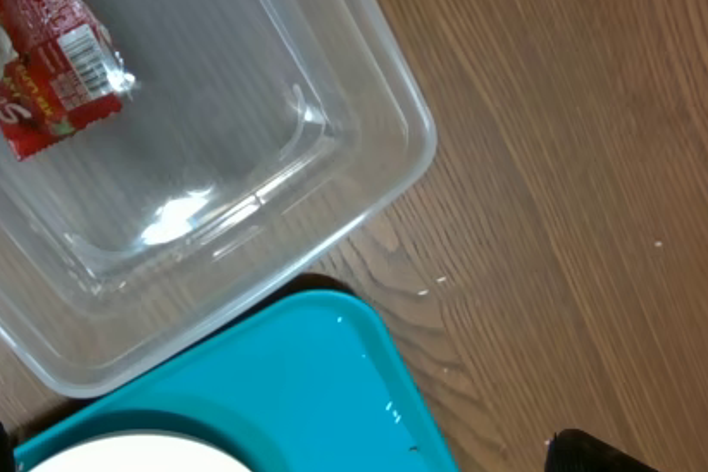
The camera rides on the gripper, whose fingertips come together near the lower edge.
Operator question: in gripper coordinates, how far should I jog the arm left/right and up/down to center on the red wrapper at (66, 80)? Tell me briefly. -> Move the gripper 4.0in left and 1.2in up.
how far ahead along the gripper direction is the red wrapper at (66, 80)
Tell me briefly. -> Approximately 8.0in.
